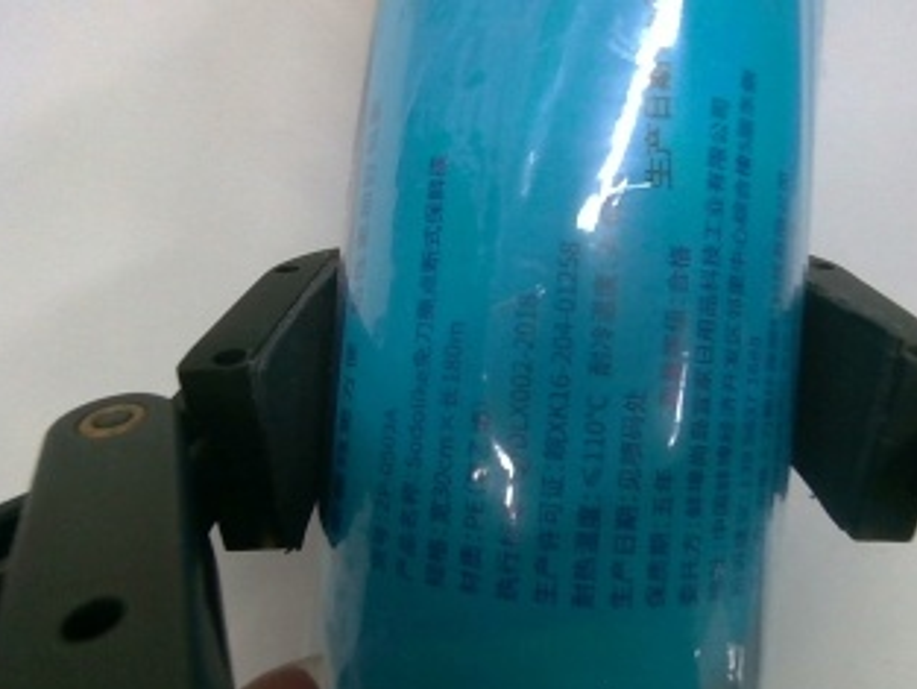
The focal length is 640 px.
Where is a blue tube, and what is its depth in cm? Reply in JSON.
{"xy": [575, 253], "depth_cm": 7.0}
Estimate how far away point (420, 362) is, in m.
0.074
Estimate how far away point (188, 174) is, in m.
0.109
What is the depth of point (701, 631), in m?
0.073
